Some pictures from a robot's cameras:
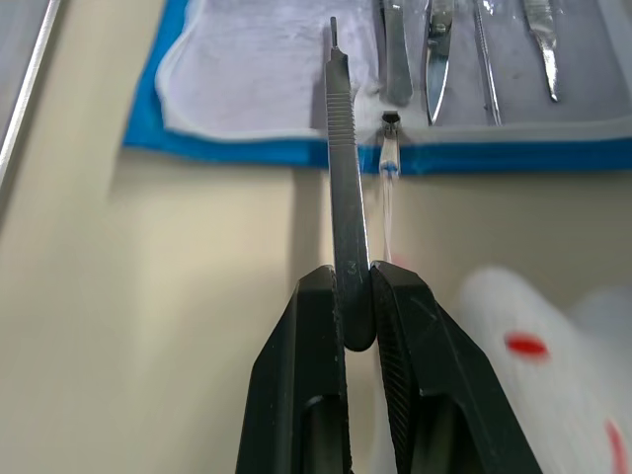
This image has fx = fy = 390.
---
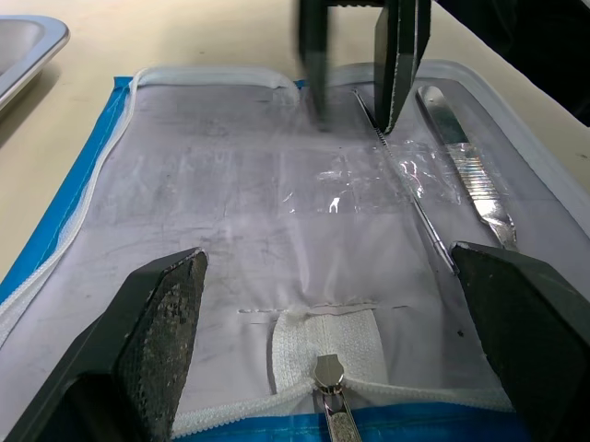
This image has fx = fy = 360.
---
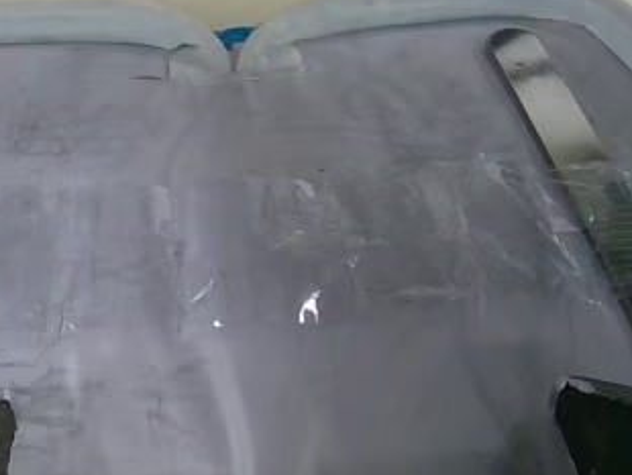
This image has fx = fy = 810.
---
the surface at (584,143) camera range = 158 mm
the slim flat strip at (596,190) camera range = 147 mm
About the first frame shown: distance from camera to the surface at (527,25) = 158 mm
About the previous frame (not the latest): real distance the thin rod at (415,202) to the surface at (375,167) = 21 mm
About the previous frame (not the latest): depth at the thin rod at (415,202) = 122 mm
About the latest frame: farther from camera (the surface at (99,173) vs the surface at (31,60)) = The surface at (31,60)
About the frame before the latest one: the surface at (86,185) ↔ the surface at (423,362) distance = 125 mm
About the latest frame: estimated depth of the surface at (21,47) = 178 mm
